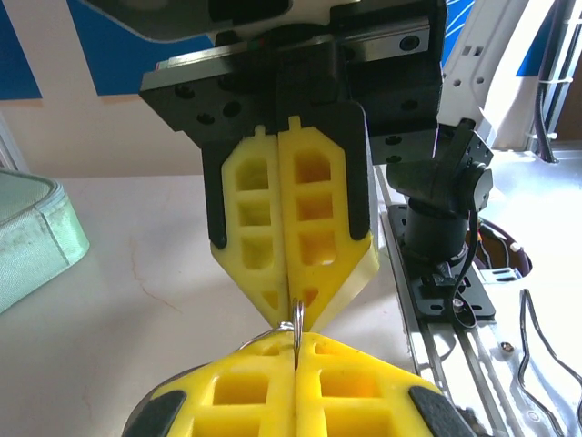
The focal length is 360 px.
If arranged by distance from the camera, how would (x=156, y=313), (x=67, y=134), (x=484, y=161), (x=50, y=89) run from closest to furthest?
(x=484, y=161), (x=156, y=313), (x=50, y=89), (x=67, y=134)

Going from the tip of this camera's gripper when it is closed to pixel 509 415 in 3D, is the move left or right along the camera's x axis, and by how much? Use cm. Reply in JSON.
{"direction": "right", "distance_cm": 15.2}

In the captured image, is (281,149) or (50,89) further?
(50,89)

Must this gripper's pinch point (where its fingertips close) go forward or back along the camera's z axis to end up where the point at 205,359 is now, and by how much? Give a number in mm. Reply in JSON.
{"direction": "forward", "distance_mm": 213}

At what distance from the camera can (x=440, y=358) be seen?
29.2cm

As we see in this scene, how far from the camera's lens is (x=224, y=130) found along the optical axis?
13.3 cm

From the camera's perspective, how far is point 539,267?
37.5 centimetres

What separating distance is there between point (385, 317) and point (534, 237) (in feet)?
0.750

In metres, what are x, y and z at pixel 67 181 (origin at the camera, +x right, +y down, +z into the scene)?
(-0.403, -0.065, 0.639)

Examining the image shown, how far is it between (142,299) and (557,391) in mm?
371

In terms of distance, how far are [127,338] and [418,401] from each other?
1.082ft

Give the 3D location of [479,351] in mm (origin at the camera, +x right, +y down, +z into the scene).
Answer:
(156, 111, 294)

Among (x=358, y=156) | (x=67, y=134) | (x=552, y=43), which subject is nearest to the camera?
(x=358, y=156)

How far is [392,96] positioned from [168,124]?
0.268 ft

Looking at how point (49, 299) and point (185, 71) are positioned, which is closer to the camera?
point (185, 71)

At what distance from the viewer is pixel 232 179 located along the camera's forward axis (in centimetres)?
10.9

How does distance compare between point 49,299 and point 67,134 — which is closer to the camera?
point 49,299

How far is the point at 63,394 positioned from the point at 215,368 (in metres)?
0.292

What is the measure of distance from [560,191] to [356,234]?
21.43 inches

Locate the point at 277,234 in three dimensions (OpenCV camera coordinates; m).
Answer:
(-0.004, 0.005, 0.106)

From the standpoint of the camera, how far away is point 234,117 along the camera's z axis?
0.127m

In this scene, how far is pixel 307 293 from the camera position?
4.12 inches

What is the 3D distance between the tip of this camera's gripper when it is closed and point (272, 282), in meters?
0.021

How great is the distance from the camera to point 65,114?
685 millimetres

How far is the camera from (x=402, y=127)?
0.139 m

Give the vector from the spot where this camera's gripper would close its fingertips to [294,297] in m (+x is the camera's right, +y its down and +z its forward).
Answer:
(-0.001, -0.012, 0.011)

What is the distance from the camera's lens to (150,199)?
56.1cm
